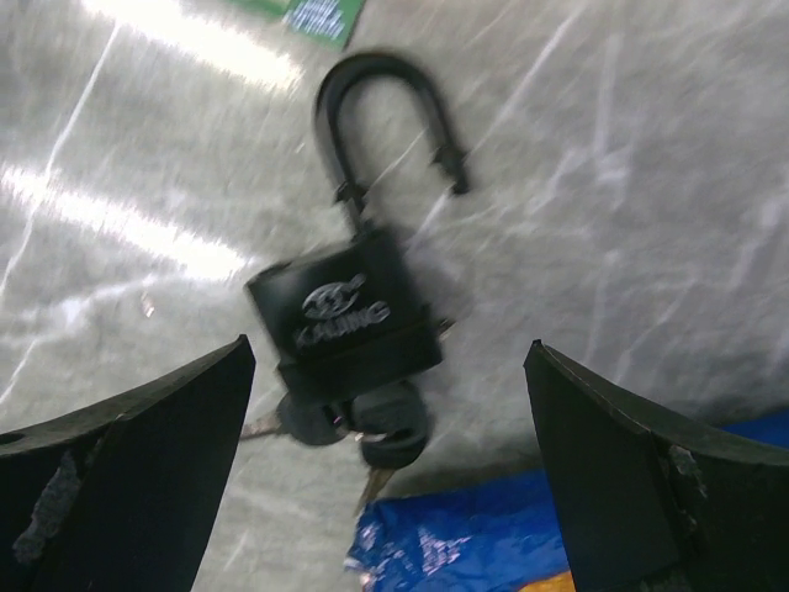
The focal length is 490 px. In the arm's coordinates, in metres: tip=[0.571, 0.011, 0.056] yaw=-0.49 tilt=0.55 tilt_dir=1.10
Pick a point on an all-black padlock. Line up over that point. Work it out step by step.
All-black padlock: at (345, 315)
Going straight down, the gripper lands at: (388, 338)
Offset right in the image ≈ -0.013 m
Offset up in the image ≈ 0.008 m
Image right, in the arm's axes = (cos(yaw), sin(yaw)) = (cos(-0.49), sin(-0.49)) = (0.882, -0.471)
Image up, in the arm's axes = (-sin(yaw), cos(yaw)) = (0.471, 0.882)
Move = offset right × image right + offset up × image up = -0.013 × (0.882, -0.471) + 0.008 × (0.471, 0.882) = (-0.008, 0.013) m
Target = tip + move = (0.571, 0.011) + (-0.008, 0.013) = (0.563, 0.024) m
Length of the move = √((-0.008)² + 0.013²) = 0.015 m
Already lined up (within 0.02 m)? 0.015 < 0.02, so yes
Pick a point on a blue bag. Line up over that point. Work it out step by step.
Blue bag: at (493, 543)
Going straight down, the gripper lands at: (388, 338)
Offset right in the image ≈ 0.037 m
Offset up in the image ≈ -0.071 m
Image right, in the arm's axes = (cos(yaw), sin(yaw)) = (cos(-0.49), sin(-0.49)) = (0.882, -0.471)
Image up, in the arm's axes = (-sin(yaw), cos(yaw)) = (0.471, 0.882)
Move = offset right × image right + offset up × image up = 0.037 × (0.882, -0.471) + (-0.071) × (0.471, 0.882) = (-0.001, -0.080) m
Target = tip + move = (0.571, 0.011) + (-0.001, -0.080) = (0.570, -0.069) m
Length of the move = √((-0.001)² + (-0.080)²) = 0.080 m
Already lined up (within 0.02 m)? 0.080 ≥ 0.02, so no
